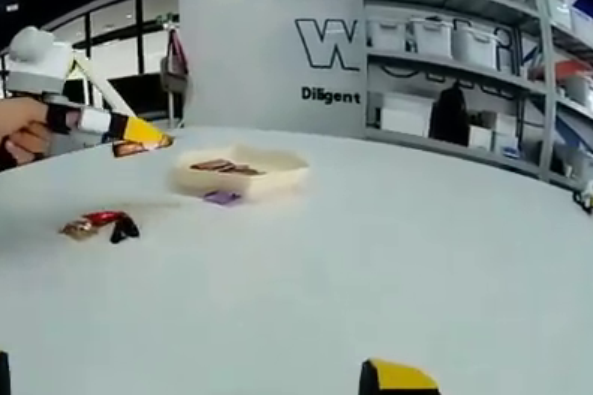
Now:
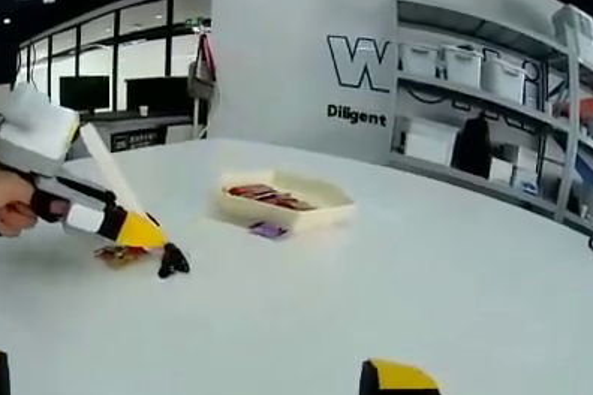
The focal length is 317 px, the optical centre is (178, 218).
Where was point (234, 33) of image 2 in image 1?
[203, 26]
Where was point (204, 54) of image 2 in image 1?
[174, 49]
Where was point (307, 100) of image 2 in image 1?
[280, 85]
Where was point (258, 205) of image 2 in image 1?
[215, 176]
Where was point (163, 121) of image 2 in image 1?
hidden
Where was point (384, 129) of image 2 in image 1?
[358, 106]
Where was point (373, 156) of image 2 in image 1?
[348, 133]
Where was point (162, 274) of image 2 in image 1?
[117, 240]
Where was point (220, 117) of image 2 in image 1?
[195, 108]
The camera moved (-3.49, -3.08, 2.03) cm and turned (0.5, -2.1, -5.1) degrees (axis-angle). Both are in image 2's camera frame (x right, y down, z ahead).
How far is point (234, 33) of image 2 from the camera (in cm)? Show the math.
Match in image 1: (203, 26)
Lens distortion: too large to triangulate
Estimated depth ~ 248.7 cm
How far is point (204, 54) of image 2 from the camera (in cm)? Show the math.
Match in image 1: (174, 49)
Lens distortion: too large to triangulate
Estimated depth ~ 247.7 cm
